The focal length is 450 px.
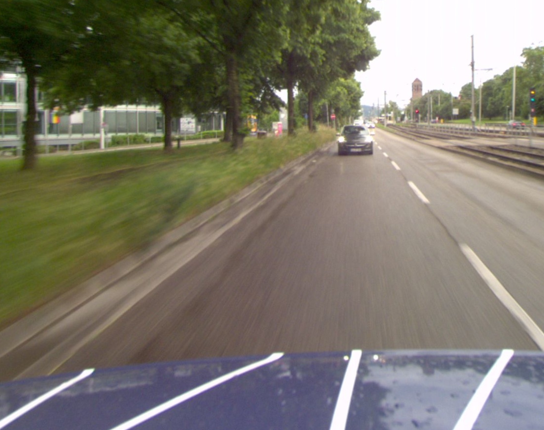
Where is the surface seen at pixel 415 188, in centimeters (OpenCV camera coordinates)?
(325, -54, 975)

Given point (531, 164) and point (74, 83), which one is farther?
point (74, 83)

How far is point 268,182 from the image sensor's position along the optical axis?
11227 mm

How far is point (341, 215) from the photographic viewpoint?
26.8 ft

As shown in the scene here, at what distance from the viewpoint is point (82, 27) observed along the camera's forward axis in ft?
36.2

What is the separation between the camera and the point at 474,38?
45.4m

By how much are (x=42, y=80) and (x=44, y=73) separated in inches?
68.0

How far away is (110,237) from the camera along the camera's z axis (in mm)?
4519

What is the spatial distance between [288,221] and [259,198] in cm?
183

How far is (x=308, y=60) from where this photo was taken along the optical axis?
65.6 feet

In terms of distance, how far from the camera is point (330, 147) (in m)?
27.4

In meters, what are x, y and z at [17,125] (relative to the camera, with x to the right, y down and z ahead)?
(-30.53, -11.52, 61.09)

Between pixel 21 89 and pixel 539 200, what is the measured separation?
71091 millimetres

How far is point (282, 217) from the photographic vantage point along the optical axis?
8325 millimetres

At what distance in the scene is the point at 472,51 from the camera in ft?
150

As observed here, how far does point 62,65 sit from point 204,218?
11.1 metres

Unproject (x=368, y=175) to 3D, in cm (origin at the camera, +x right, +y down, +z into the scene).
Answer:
(298, -115, 1341)

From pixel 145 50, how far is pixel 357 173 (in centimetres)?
955

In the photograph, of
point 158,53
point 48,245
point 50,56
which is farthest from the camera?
point 158,53

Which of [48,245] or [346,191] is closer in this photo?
[48,245]

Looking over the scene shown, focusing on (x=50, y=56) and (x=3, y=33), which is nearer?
(x=3, y=33)

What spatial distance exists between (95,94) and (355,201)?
17.0 meters

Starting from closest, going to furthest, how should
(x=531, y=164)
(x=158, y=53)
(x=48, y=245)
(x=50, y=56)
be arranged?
(x=48, y=245) → (x=531, y=164) → (x=50, y=56) → (x=158, y=53)
